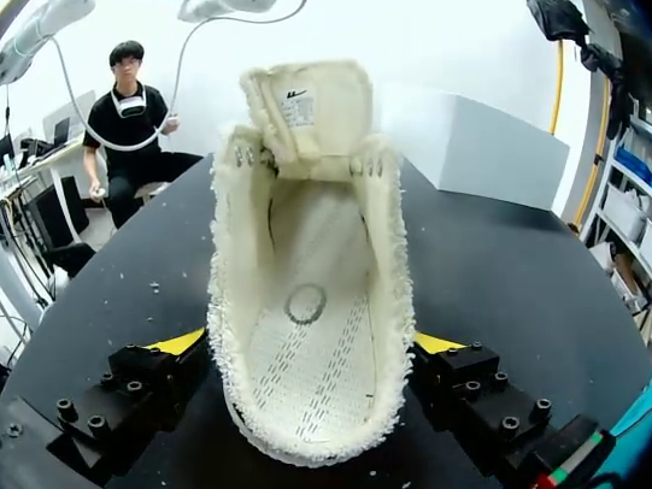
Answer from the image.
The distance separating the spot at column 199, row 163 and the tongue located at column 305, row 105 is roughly 305 mm.
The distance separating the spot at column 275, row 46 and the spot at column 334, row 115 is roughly 1546 mm.
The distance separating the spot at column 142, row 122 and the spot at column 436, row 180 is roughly 1436 mm.
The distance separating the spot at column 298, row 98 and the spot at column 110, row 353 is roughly 204 mm.
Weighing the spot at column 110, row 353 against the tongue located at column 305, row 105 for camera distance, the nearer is the spot at column 110, row 353.
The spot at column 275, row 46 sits 1178 mm from the camera.
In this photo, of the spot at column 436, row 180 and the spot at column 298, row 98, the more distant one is the spot at column 436, row 180.
